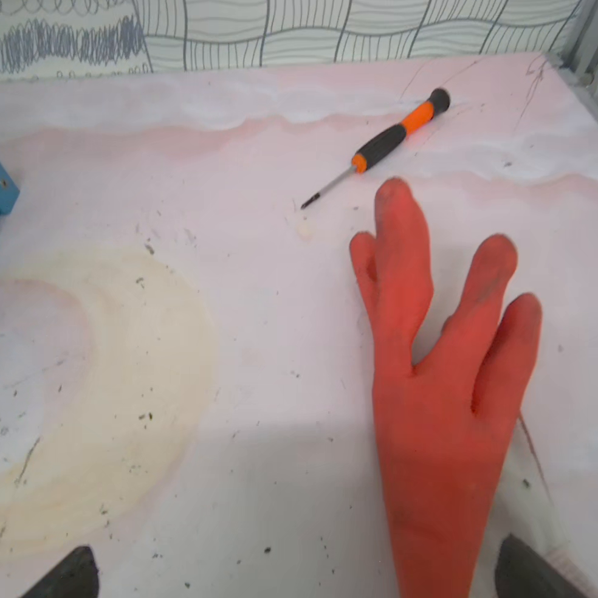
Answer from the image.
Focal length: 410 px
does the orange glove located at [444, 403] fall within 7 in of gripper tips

Yes.

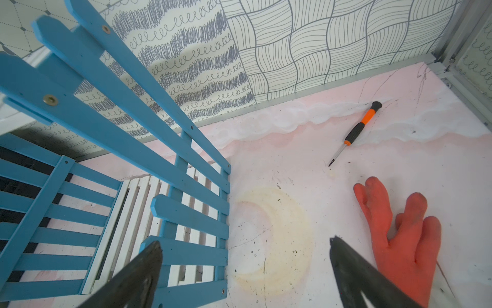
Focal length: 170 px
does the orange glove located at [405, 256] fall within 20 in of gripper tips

Yes.

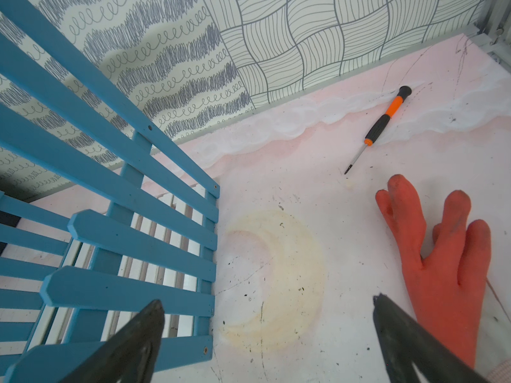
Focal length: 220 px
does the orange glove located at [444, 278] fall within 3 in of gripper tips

No.

